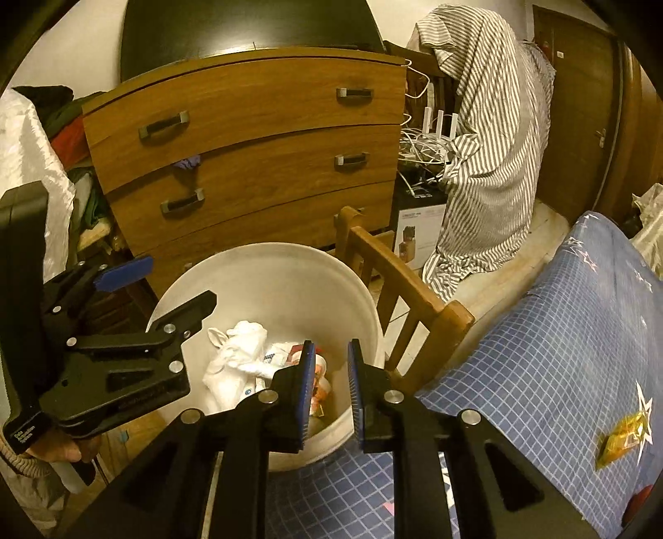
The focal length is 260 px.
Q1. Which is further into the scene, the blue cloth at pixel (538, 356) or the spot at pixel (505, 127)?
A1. the spot at pixel (505, 127)

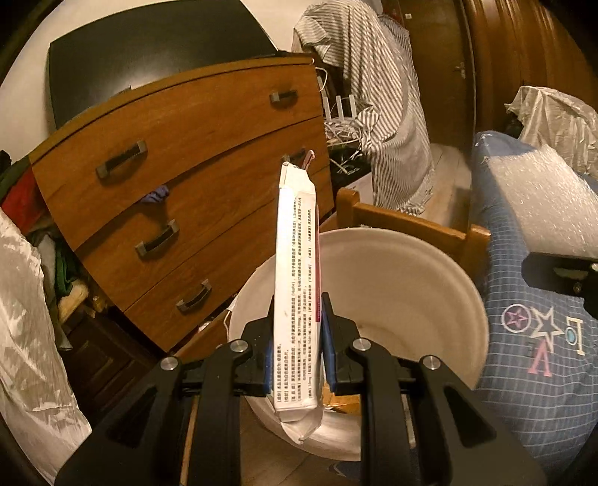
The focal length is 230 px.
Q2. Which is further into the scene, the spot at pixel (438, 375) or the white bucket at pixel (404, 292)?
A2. the white bucket at pixel (404, 292)

